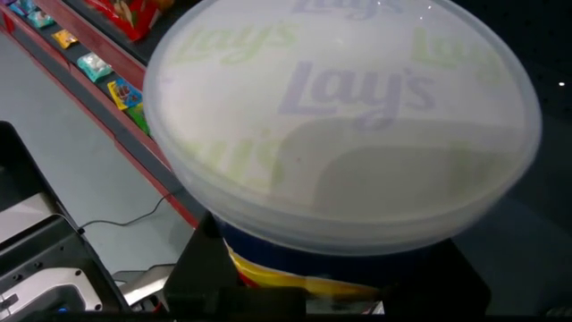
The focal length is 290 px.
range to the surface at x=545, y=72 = 35.4 cm
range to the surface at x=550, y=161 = 33.5 cm
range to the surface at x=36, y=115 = 152.6 cm
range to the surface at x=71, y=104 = 155.1 cm
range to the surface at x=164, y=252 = 119.9 cm
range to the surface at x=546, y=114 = 37.7 cm
